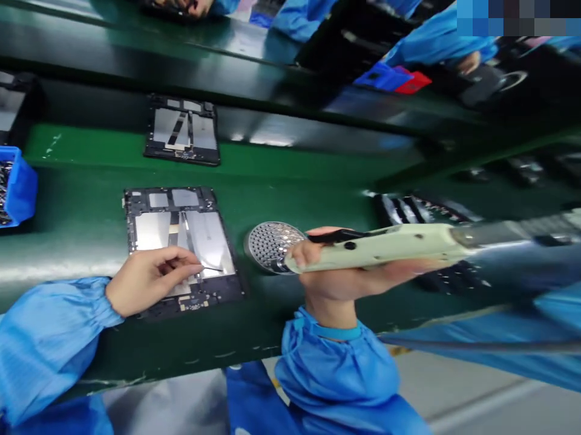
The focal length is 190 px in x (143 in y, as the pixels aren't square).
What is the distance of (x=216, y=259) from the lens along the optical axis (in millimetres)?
266

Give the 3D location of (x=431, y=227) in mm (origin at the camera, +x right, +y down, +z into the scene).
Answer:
(88, 10, 200)

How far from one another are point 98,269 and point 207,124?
44.6 cm

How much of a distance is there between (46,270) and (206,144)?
1.295 feet

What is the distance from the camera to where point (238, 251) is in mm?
304

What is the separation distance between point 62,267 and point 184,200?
21.4cm

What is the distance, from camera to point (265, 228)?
0.36 meters

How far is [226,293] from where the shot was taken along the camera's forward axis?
25.5 cm

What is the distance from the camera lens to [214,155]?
1.213 feet

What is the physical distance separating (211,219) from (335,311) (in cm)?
20.9

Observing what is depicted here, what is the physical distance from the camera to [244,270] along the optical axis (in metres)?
0.29

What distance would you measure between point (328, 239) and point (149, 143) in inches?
13.93

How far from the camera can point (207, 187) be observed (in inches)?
12.37

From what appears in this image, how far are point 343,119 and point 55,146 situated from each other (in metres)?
1.00

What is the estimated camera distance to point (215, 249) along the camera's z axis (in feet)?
0.90

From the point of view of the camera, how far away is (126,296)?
135mm

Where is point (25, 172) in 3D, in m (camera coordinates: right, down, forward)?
(-0.312, -0.079, 0.122)

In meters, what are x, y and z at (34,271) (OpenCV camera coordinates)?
(-0.283, 0.090, 0.120)
